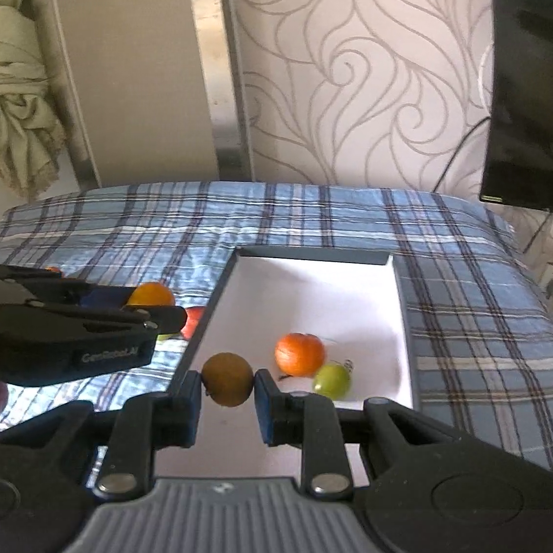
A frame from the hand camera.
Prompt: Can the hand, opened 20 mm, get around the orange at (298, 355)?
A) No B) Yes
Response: A

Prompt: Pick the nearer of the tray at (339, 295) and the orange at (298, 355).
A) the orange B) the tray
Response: A

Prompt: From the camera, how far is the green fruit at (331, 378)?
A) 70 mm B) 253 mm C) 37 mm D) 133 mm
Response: B

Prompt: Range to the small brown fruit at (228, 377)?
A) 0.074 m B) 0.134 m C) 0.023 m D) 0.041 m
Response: B

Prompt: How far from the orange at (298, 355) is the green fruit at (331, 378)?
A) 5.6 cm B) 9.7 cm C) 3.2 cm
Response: C

